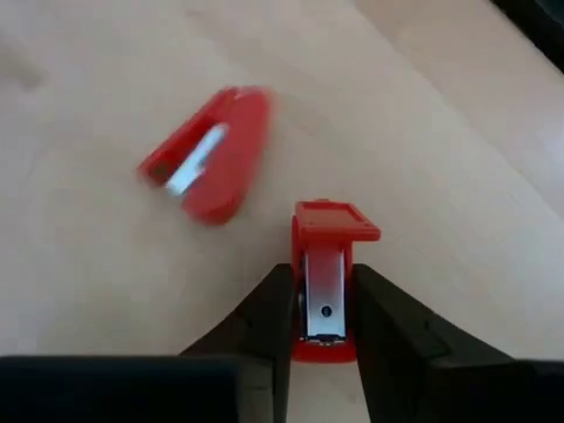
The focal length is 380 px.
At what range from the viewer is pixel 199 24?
0.126m

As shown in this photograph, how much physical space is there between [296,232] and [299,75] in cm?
5.6

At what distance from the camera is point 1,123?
4.38 inches

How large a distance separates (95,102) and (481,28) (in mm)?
139

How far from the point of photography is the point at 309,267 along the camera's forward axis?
0.312ft

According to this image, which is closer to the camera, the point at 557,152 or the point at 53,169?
the point at 53,169

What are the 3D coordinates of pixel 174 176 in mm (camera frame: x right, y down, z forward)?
(-29, -9, 103)

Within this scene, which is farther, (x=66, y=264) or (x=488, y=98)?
(x=488, y=98)

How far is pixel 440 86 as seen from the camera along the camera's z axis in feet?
0.439

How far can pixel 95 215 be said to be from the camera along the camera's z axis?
0.110m

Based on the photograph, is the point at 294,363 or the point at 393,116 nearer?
the point at 294,363

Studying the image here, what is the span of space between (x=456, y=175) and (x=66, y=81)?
12.8cm

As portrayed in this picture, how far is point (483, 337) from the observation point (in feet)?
0.385

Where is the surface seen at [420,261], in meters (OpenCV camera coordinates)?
(0.044, 0.016, 0.120)

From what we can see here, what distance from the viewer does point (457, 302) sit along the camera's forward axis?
11.9 cm

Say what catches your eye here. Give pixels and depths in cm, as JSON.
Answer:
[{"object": "small red stapler", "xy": [324, 288], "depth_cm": 9.3}]

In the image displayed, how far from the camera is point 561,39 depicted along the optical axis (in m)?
0.145
